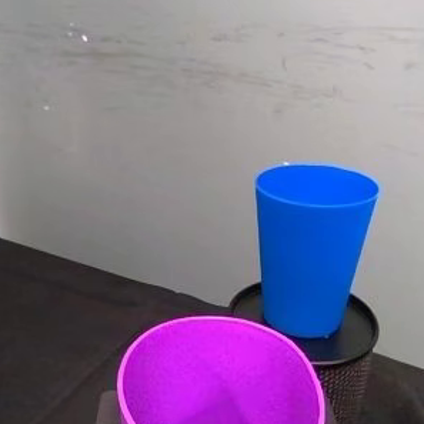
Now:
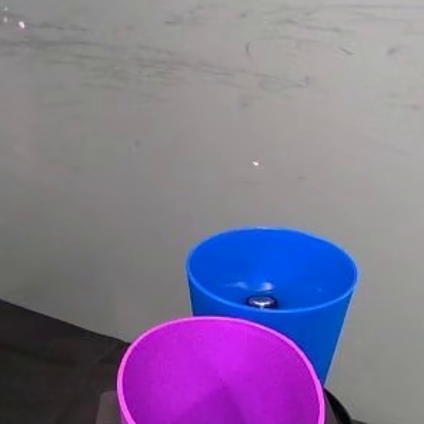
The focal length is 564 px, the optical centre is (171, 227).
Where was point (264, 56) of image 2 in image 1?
[298, 69]
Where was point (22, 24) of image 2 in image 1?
[84, 38]
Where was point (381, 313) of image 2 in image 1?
[394, 301]
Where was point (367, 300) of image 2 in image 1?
[382, 289]
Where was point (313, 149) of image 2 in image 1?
[338, 151]
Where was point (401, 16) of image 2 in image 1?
[417, 37]
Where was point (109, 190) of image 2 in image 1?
[151, 187]
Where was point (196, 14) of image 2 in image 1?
[240, 33]
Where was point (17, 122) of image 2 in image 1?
[73, 124]
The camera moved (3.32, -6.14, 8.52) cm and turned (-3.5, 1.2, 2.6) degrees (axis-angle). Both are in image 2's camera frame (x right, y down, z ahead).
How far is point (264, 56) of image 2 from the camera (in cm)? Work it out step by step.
In image 1: (298, 69)
Lens distortion: small
With the camera's turn undone = (298, 69) rotated by (3.5, -1.2, -2.6) degrees = (280, 26)
Parallax in y = 26 - 56 = -30 px
Pixels from centre = 26 - 227 = -201 px
Depth = (focal length · move down - pixels from centre · move ahead) / parallax = (564 · (-6.14) - (-201) · 8.52) / (-30) = (-3462.96 - (-1712.52)) / (-30) = -1750.44 / (-30) = 58.3 cm
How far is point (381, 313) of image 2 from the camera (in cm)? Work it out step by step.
In image 1: (394, 301)
Lens distortion: small
With the camera's turn undone = (394, 301) rotated by (3.5, -1.2, -2.6) degrees = (382, 256)
Parallax in y = 256 - 313 = -57 px
Pixels from centre = 256 - 227 = 29 px
Depth = (focal length · move down - pixels from centre · move ahead) / parallax = (564 · (-6.14) - 29 · 8.52) / (-57) = (-3462.96 - 247.08) / (-57) = -3710.04 / (-57) = 65.1 cm
